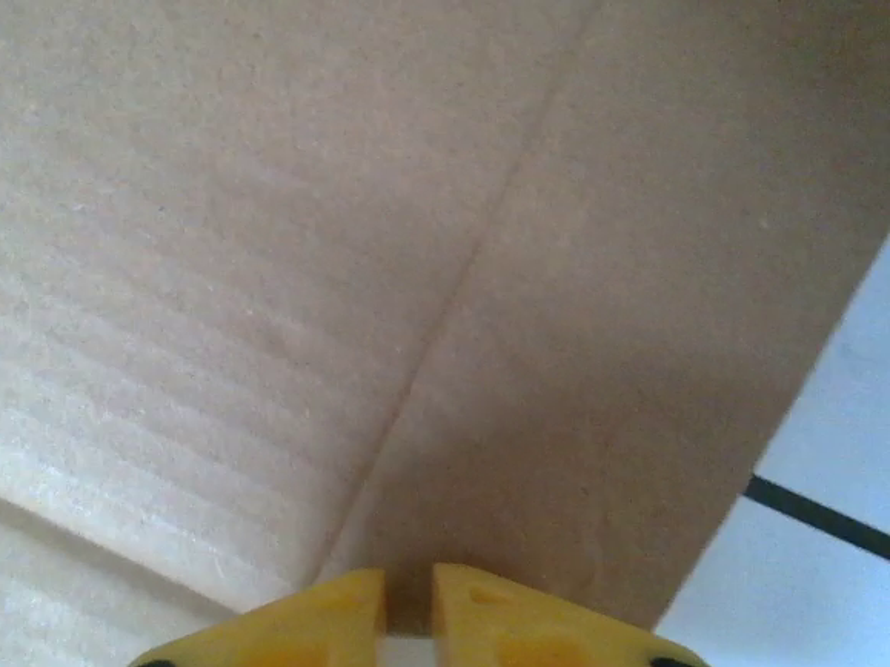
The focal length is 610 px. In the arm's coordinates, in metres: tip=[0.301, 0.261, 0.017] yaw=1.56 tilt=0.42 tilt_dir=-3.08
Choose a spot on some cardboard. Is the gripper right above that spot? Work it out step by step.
Cardboard: at (291, 291)
Going straight down, the gripper lands at: (411, 590)
Offset right in the image ≈ -0.018 m
Offset up in the image ≈ 0.048 m
Image right, in the arm's axes = (cos(yaw), sin(yaw)) = (cos(1.56), sin(1.56)) = (0.011, 1.000)
Image up, in the arm's axes = (-sin(yaw), cos(yaw)) = (-1.000, 0.011)
Move = offset right × image right + offset up × image up = -0.018 × (0.011, 1.000) + 0.048 × (-1.000, 0.011) = (-0.048, -0.017) m
New position = tip + move = (0.301, 0.261) + (-0.048, -0.017) = (0.253, 0.244) m
Length of the move = √((-0.048)² + (-0.017)²) = 0.051 m
Lined up (within 0.02 m)? 0.051 ≥ 0.02, so no
